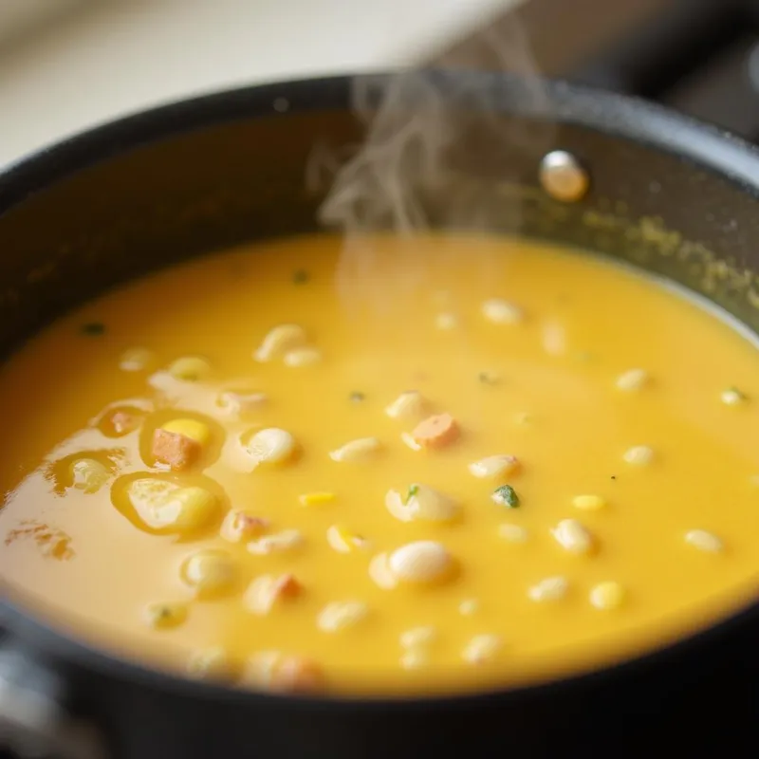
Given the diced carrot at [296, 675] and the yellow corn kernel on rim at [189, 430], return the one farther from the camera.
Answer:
yellow corn kernel on rim
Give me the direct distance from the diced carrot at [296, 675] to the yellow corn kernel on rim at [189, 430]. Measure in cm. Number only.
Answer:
7.8
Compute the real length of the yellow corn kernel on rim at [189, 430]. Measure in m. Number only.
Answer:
0.010
